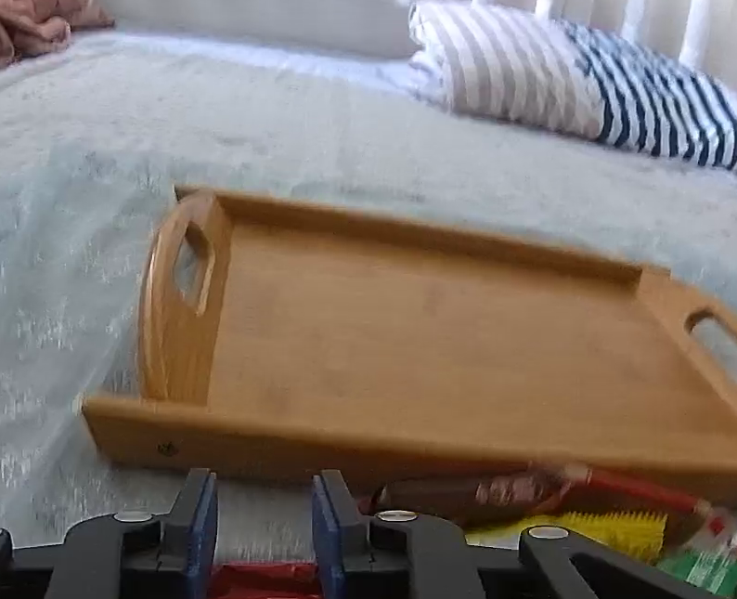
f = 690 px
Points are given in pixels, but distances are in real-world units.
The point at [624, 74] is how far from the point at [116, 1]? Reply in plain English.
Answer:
Looks like 3.9 feet.
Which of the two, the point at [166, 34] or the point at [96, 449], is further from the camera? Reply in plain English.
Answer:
My answer is the point at [166, 34].
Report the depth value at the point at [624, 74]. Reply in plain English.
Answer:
The depth is 4.3 feet.
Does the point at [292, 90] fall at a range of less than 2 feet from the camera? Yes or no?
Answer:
no
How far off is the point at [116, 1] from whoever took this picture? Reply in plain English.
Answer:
Roughly 5.0 feet.
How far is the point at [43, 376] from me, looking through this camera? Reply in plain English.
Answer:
The point at [43, 376] sits about 0.9 feet away.
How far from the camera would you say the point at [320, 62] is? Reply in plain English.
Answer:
That's 4.6 feet.
